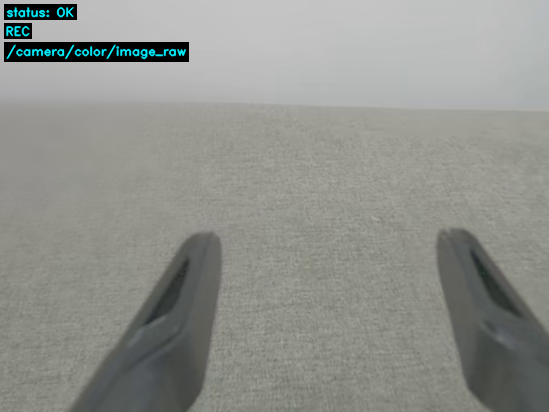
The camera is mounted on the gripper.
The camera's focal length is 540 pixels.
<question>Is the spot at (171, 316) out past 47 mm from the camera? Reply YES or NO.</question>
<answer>YES</answer>
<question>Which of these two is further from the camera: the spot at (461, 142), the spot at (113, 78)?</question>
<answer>the spot at (113, 78)</answer>
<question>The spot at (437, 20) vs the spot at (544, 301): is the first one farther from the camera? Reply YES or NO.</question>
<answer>YES</answer>
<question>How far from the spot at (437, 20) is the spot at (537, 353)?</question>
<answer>560 mm</answer>
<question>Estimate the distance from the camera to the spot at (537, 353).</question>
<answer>75 mm</answer>
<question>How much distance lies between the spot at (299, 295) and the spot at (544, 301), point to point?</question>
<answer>114 mm</answer>
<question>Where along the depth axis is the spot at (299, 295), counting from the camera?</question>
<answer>253 mm</answer>
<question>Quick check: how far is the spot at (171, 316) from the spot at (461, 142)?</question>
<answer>329 mm</answer>
